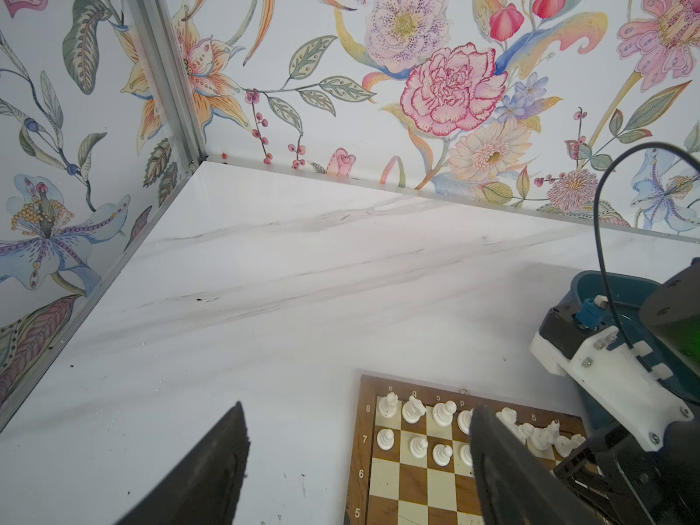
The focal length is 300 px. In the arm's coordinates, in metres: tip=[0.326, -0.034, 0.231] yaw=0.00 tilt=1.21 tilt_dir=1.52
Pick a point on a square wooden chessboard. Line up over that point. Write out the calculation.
Square wooden chessboard: at (402, 481)
Spot straight below the gripper: (324, 500)
Error right in the image ≈ 0.067 m
Error up in the image ≈ 0.010 m
Image right, in the arm's axes = (cos(yaw), sin(yaw)) = (cos(0.00), sin(0.00)) = (1.000, 0.000)
Image up, in the arm's axes = (-sin(yaw), cos(yaw)) = (0.000, 1.000)
Move = error right × image right + error up × image up = 0.067 × (1.000, 0.000) + 0.010 × (0.000, 1.000) = (0.067, 0.010) m
Goal = tip + move = (0.326, -0.034) + (0.067, 0.010) = (0.393, -0.024) m
Length of the move = √(0.067² + 0.010²) = 0.068 m
Lined up to begin with (within 0.02 m)? 0.068 ≥ 0.02, so no
